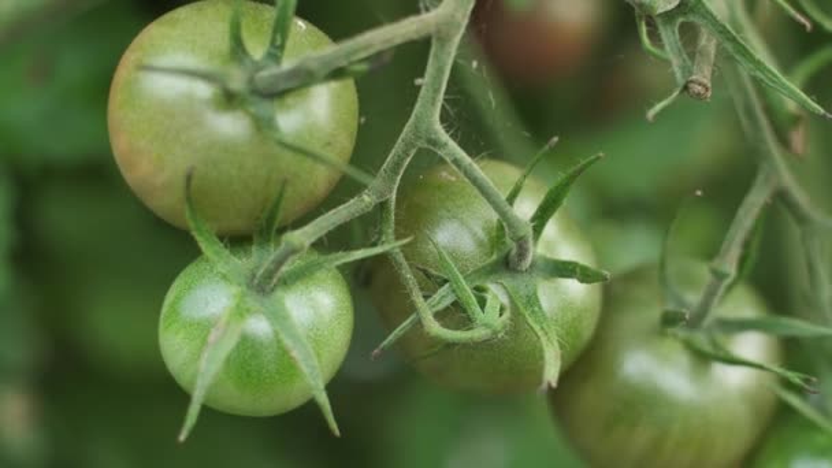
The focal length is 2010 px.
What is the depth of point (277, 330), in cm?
39.3
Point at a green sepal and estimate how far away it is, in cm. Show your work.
Position in the image: (214, 359)
Edges: (179, 441), (241, 293)
Size in pixels = √((241 - 179)² + (441 - 293)²) = 160 px
True size ≈ 3.1 cm
Distance from the camera = focal length · true size / size in pixels = 2010 · 3.1 / 160 = 38.9 cm
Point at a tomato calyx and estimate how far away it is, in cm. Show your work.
Position in the image: (259, 303)
Edges: (182, 439), (283, 185)
Size in pixels = √((283 - 182)² + (439 - 185)²) = 273 px
True size ≈ 5.4 cm
Distance from the camera = focal length · true size / size in pixels = 2010 · 5.4 / 273 = 39.8 cm
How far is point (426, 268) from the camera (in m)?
0.416
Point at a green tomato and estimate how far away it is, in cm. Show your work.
Position in the image: (468, 251)
Edges: (424, 174), (539, 385)
Size in pixels = √((539 - 424)² + (385 - 174)²) = 240 px
True size ≈ 5.2 cm
Distance from the camera = focal length · true size / size in pixels = 2010 · 5.2 / 240 = 43.5 cm
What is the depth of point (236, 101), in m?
0.386
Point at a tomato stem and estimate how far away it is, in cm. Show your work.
Position in the image: (353, 49)
Edges: (252, 88), (468, 0)
Size in pixels = √((468 - 252)² + (88 - 0)²) = 233 px
True size ≈ 4.4 cm
Distance from the camera = focal length · true size / size in pixels = 2010 · 4.4 / 233 = 38.0 cm
